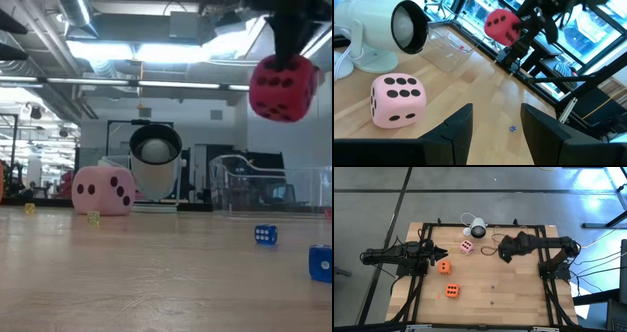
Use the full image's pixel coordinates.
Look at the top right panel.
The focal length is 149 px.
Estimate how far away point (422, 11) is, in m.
0.351
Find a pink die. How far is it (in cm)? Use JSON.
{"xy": [395, 98], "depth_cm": 27.1}
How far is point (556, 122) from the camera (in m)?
0.074
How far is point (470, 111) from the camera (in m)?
0.092
